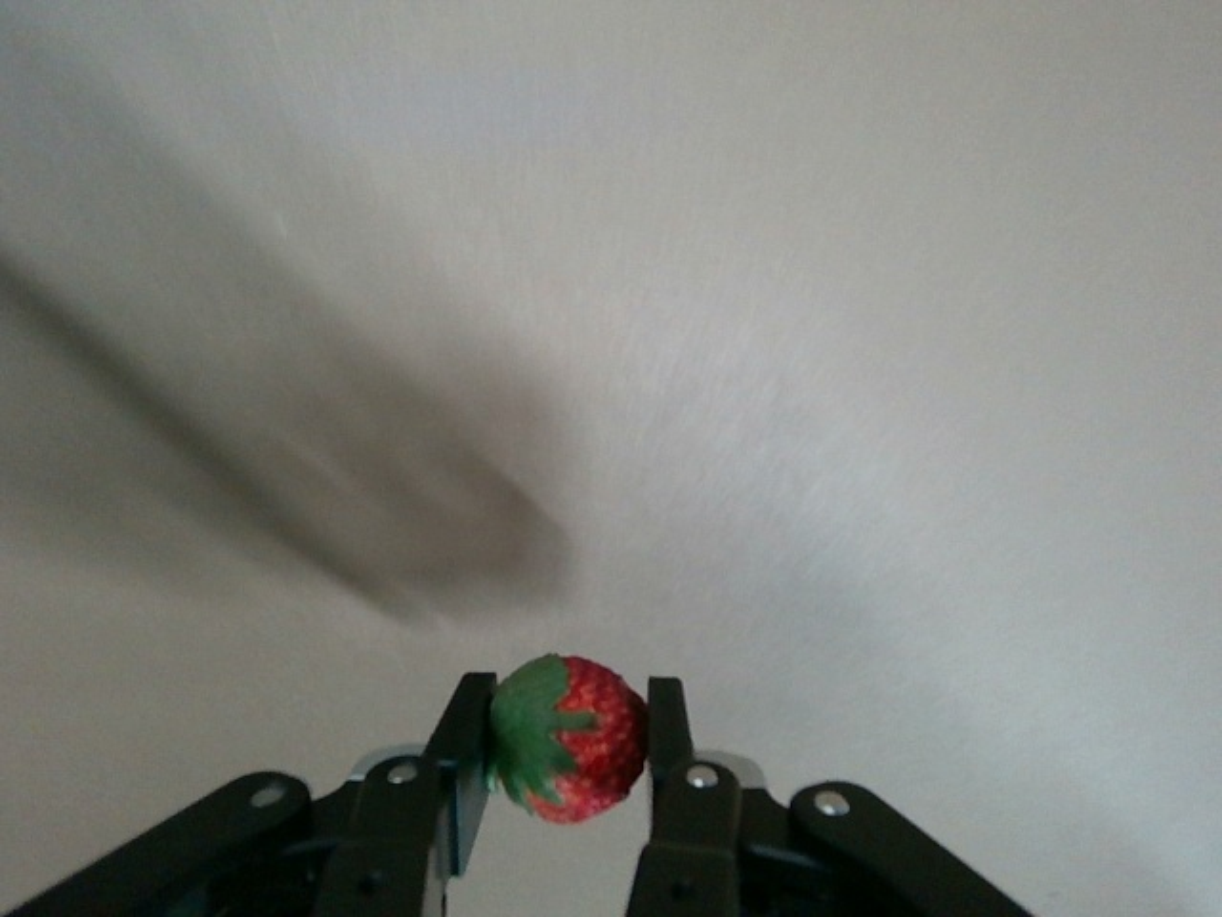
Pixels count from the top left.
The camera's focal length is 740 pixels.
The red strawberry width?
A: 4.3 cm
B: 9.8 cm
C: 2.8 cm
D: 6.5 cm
C: 2.8 cm
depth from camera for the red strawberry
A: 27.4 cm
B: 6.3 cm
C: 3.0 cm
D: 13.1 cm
D: 13.1 cm
